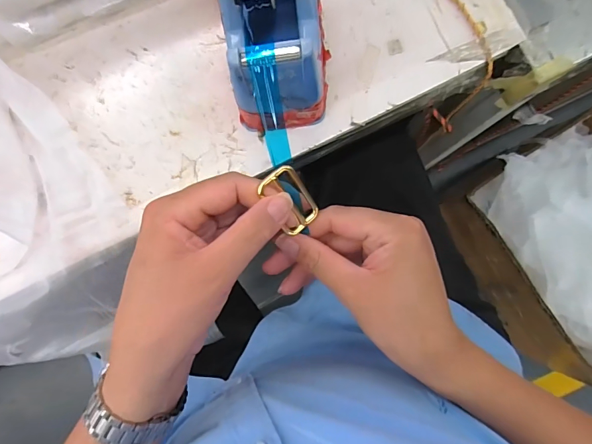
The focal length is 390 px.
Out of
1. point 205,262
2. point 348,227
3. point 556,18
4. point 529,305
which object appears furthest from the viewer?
point 529,305

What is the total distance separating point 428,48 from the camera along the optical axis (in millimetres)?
335

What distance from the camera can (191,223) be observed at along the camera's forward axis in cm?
23.9

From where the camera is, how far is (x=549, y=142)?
0.73 metres

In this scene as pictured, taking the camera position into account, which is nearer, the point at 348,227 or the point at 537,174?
the point at 348,227

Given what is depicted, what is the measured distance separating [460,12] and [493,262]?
558 millimetres

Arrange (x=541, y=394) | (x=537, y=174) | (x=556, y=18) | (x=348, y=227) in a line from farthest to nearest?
1. (x=537, y=174)
2. (x=556, y=18)
3. (x=541, y=394)
4. (x=348, y=227)

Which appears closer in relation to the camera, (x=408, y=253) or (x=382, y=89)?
(x=408, y=253)

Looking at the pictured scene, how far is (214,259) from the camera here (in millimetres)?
227

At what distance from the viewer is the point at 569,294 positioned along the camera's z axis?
2.202 ft

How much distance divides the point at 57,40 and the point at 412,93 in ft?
1.06

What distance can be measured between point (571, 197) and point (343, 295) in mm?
653

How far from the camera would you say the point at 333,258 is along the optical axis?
0.27 m

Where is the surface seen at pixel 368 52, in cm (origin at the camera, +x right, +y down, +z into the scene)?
(6.2, -14.7, 34.0)

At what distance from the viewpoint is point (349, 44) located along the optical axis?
342 millimetres

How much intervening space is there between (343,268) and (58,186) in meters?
0.24

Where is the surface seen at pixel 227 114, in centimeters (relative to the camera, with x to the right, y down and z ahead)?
(-6.0, -9.4, 34.0)

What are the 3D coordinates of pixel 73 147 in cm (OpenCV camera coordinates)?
(-18.3, -6.1, 31.2)

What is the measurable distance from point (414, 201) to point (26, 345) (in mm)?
428

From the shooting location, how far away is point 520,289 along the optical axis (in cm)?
73.2

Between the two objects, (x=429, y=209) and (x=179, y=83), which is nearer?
(x=179, y=83)

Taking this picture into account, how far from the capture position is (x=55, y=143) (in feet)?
1.02

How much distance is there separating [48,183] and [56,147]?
33mm
